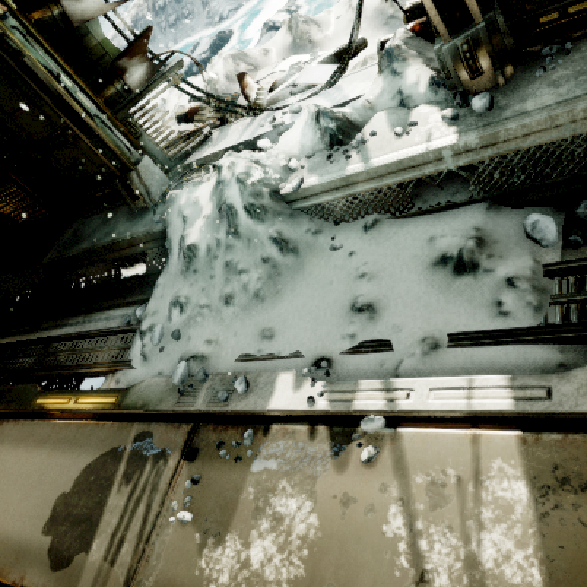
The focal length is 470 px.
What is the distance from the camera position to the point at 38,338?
6.14 m

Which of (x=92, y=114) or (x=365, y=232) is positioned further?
(x=92, y=114)

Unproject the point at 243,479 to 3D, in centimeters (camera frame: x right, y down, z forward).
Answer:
(-33, 124, 304)

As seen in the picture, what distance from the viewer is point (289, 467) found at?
2.90 m

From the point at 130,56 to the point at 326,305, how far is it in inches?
147

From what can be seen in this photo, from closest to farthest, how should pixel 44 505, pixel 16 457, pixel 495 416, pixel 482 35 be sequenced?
pixel 495 416
pixel 482 35
pixel 44 505
pixel 16 457

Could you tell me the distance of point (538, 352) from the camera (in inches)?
97.7

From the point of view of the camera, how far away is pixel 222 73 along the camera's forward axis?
7.54m

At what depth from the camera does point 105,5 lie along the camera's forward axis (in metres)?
5.12

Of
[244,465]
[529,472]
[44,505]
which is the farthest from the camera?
[44,505]

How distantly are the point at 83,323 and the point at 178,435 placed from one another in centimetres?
278

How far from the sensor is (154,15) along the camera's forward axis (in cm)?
1870

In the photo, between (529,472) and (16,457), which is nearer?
(529,472)

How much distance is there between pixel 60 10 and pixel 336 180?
3.34 meters

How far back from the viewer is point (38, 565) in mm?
3572

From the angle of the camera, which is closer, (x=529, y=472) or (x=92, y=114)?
(x=529, y=472)

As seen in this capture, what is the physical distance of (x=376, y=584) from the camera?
7.20 ft

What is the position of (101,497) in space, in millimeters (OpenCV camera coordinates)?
(-1494, 1608, 3679)

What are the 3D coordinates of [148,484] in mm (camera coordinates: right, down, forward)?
(-1077, 1435, 3492)

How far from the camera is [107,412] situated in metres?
4.34

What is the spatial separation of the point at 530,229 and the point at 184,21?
1810 cm

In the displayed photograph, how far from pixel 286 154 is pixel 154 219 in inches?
68.7

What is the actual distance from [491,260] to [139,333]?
11.1 ft
